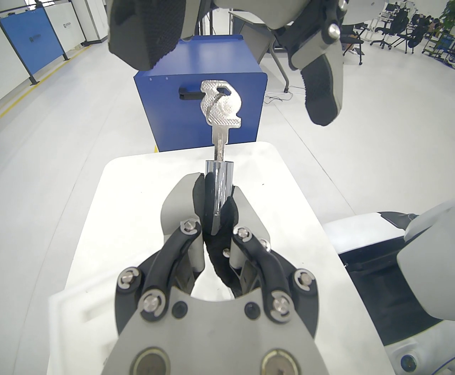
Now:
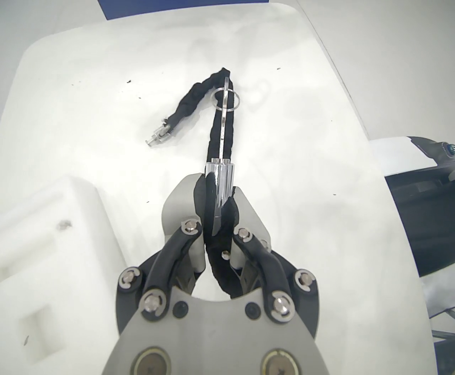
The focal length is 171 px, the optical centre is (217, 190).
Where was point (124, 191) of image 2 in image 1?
hidden
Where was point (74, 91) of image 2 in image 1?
[141, 195]
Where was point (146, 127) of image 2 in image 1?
hidden
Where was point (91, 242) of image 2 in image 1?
hidden
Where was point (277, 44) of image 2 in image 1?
[262, 168]
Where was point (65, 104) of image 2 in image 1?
[135, 203]
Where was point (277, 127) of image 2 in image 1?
[264, 220]
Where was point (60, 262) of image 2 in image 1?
hidden
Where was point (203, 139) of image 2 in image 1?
hidden
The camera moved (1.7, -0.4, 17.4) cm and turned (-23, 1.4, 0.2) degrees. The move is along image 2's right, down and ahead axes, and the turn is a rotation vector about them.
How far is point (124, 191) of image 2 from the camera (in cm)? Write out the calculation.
In image 1: hidden, so can't triangulate
Depth by eye ~ 23.1 cm
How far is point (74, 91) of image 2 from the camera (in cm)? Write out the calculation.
In image 1: (141, 195)
Lens distortion: too large to triangulate
Depth by eye ~ 28.1 cm
